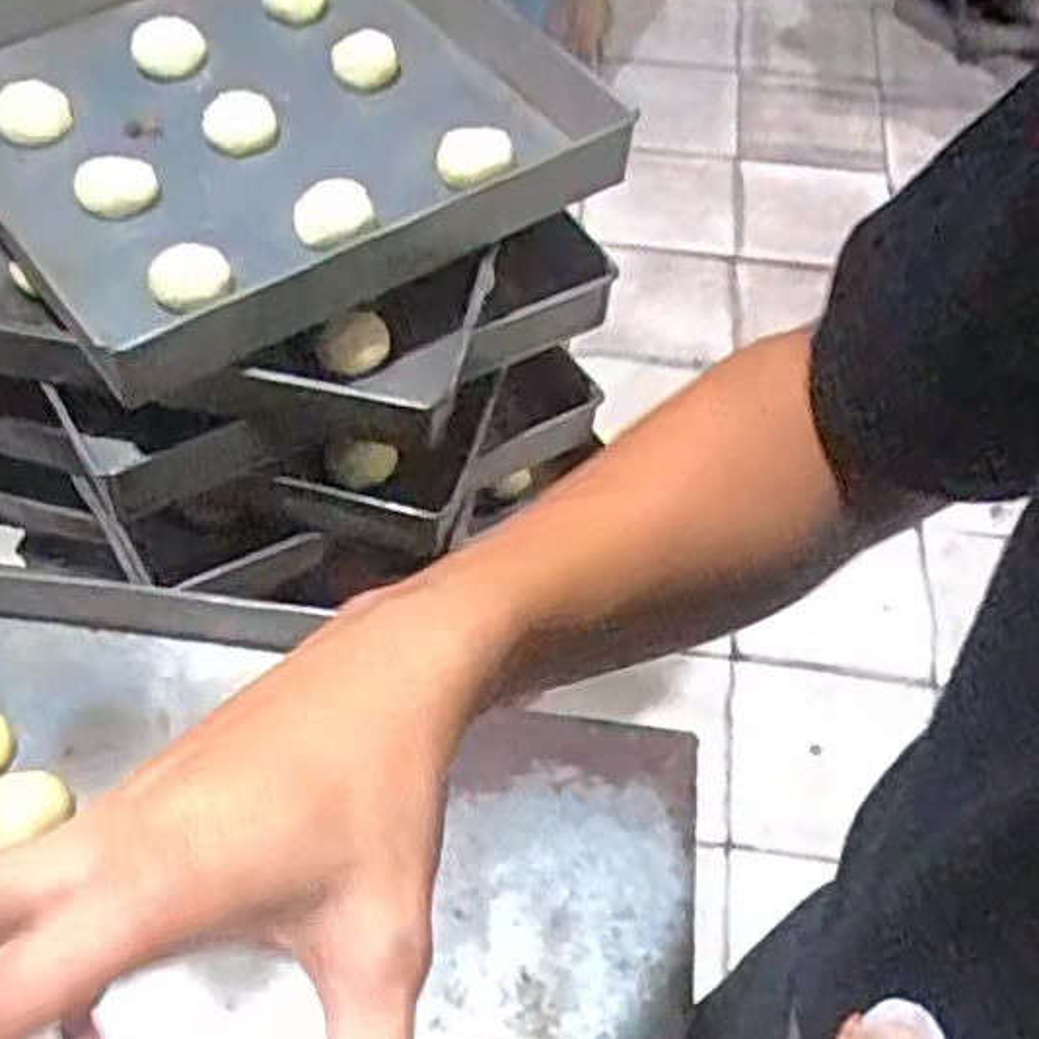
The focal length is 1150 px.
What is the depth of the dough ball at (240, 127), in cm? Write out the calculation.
Edge pixels: (201, 123), (278, 123)
Physical size ≈ 6.2 cm
Apparent size = 278 − 201 = 77 px
Depth = focal length × physical size / apparent size = 1150 × 6.2 / 77 = 92.6 cm
